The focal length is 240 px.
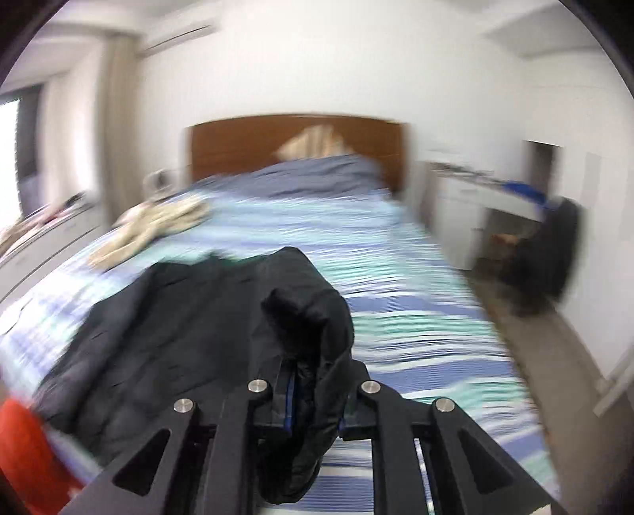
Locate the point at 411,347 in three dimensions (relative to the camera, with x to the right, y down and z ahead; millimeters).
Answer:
(198, 146, 448)

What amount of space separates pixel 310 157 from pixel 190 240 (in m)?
1.11

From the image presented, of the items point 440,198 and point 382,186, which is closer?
point 440,198

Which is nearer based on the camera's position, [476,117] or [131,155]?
[476,117]

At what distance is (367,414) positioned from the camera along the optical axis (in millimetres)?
64

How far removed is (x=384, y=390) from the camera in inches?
2.70

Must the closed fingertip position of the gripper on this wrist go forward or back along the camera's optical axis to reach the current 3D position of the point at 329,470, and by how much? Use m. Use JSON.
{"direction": "forward", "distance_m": 0.112}

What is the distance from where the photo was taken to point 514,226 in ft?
5.02

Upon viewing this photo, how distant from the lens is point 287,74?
1.43 m

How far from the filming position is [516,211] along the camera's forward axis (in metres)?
1.40

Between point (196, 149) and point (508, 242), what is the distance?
2.60m

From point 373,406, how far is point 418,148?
6.954 feet

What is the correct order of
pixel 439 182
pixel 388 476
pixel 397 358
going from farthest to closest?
pixel 439 182
pixel 397 358
pixel 388 476

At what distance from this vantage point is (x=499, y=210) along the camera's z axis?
4.661 feet

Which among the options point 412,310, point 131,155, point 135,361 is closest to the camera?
point 135,361

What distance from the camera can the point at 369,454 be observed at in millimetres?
266

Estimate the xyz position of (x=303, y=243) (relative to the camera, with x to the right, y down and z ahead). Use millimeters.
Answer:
(-34, -111, 869)

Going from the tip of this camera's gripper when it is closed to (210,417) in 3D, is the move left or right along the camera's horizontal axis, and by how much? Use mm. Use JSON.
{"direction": "left", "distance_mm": 31}

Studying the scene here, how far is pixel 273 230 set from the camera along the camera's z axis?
3.188 feet

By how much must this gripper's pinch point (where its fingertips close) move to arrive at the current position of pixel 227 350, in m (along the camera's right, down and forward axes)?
(-0.149, 0.094, 0.257)

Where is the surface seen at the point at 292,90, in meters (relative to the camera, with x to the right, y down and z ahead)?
(-0.161, -1.441, 1.499)

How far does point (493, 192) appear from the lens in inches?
53.74

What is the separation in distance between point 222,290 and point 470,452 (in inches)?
22.76

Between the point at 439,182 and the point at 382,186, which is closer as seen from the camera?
the point at 439,182

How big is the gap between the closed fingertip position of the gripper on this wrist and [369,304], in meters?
0.45

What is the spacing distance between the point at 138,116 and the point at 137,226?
6.096 ft

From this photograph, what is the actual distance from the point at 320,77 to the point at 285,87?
280 millimetres
